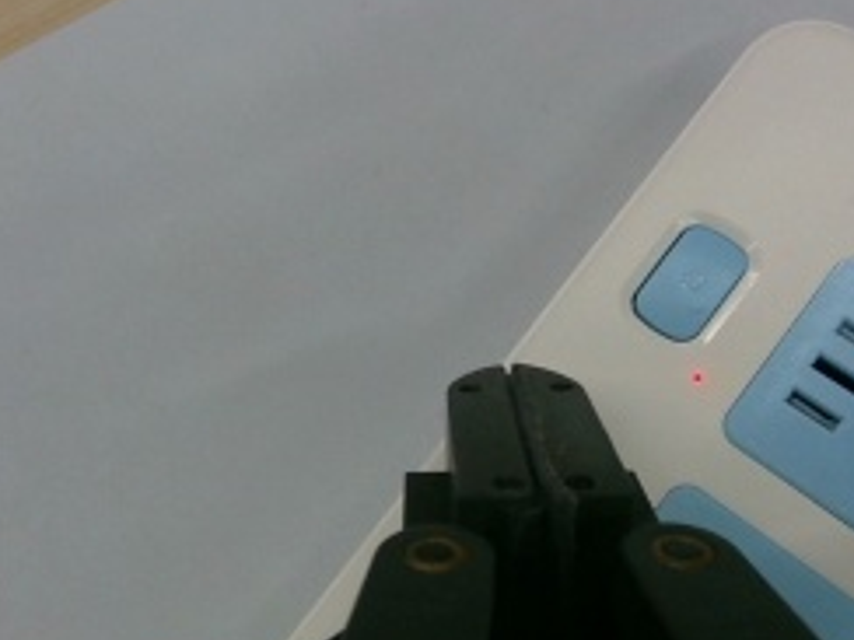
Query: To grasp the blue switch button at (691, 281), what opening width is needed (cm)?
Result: 1.1 centimetres
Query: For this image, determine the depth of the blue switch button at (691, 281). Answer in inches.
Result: 4.5 inches
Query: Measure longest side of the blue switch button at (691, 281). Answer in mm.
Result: 18 millimetres
